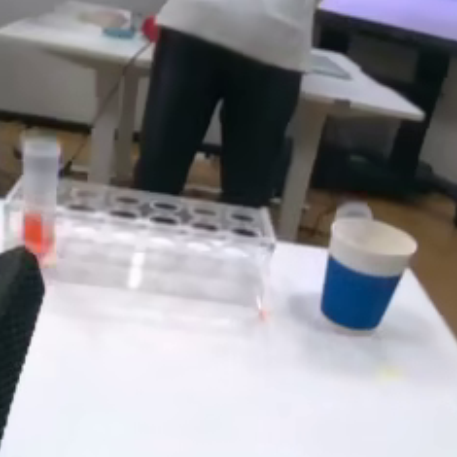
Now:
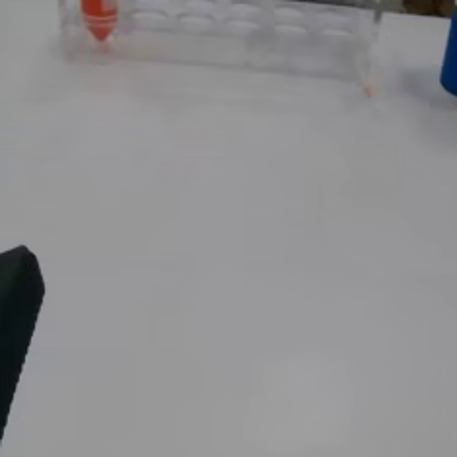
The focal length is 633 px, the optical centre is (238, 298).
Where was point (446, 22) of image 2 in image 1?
[324, 255]
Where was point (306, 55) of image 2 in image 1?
[211, 282]
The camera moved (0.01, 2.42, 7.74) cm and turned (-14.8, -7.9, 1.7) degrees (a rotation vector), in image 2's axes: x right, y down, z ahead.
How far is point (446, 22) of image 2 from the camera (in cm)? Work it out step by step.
Same point in image 1: (324, 255)
Lens distortion: small
Without the rotation = (324, 255) rotated by (14.8, 7.9, -1.7) degrees = (419, 75)
Disparity in y = 75 - 22 = 53 px
Pixels from centre = 75 - 298 = -223 px
Depth = (focal length * move down - pixels from centre * move ahead) / disparity = (633 * 2.42 - (-223) * 7.74) / 53 = (1531.86 - (-1726.02)) / 53 = 3257.88 / 53 = 61.5 cm
